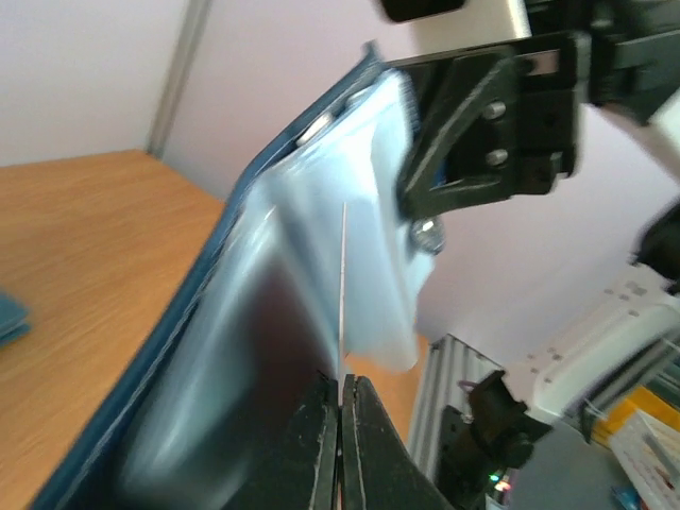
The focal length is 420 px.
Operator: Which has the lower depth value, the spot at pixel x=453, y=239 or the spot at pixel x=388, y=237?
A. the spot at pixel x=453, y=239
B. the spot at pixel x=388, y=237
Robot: B.
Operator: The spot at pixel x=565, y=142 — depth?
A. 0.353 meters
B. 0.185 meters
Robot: B.
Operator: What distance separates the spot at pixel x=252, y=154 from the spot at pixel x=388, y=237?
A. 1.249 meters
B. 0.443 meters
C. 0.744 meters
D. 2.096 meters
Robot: C.
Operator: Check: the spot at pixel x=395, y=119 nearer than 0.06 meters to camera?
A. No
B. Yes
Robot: A.
